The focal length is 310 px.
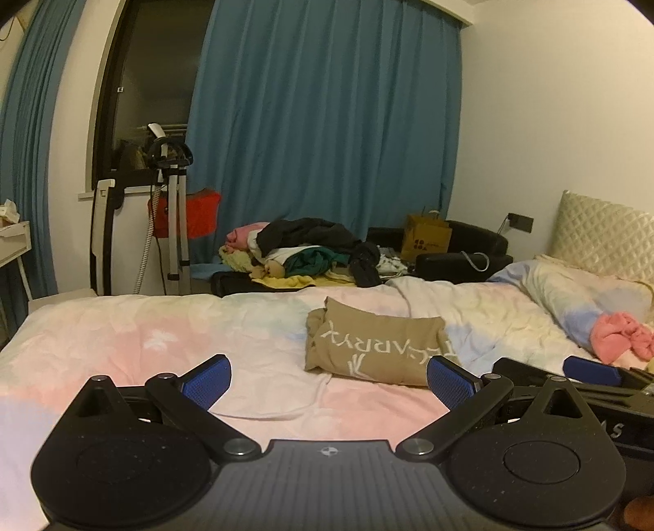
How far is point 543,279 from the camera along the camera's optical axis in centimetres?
90.3

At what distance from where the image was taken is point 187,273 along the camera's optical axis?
1.307 meters

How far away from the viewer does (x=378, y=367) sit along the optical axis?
48.8cm

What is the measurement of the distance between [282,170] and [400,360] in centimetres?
143.3

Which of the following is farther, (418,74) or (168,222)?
(418,74)

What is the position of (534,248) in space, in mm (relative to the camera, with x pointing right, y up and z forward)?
(1155, 201, 1456)

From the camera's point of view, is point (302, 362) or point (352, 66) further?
point (352, 66)

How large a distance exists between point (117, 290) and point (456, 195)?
237.9 centimetres

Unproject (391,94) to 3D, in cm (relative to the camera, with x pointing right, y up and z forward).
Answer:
(38.1, 119.7, 164.0)

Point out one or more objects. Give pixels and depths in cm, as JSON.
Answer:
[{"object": "black armchair", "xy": [478, 245], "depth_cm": 175.3}, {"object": "pastel bedspread", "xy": [163, 327], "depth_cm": 56.2}]

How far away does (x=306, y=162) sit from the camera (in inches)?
65.72

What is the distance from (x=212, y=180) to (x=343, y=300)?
1151 millimetres

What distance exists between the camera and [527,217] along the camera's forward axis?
58.47 inches

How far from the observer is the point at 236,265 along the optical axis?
142.5 centimetres

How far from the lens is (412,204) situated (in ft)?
6.678

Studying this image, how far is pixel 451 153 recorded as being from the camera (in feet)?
6.385

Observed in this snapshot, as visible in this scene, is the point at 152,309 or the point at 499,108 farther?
the point at 499,108

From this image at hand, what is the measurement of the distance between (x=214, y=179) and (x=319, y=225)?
63.6cm
